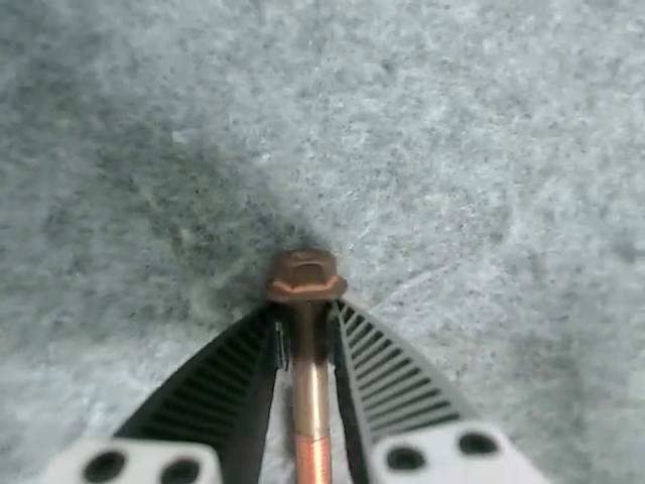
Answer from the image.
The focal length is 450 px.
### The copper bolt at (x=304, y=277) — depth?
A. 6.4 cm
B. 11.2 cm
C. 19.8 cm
B.

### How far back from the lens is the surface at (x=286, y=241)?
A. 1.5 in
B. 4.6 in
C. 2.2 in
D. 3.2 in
B.

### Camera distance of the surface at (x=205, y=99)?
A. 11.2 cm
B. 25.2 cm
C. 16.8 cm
A.

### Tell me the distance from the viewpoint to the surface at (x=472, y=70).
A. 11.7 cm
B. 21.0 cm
A.

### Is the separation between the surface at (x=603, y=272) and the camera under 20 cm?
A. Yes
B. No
A.

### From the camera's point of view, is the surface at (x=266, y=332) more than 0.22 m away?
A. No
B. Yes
A.

